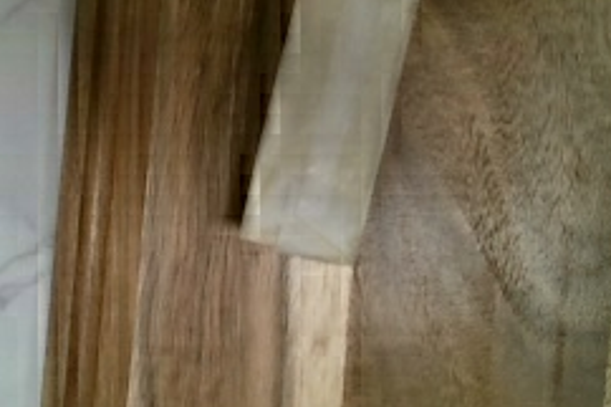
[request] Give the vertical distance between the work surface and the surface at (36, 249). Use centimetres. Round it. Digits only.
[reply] 0
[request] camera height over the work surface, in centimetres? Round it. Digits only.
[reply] 25
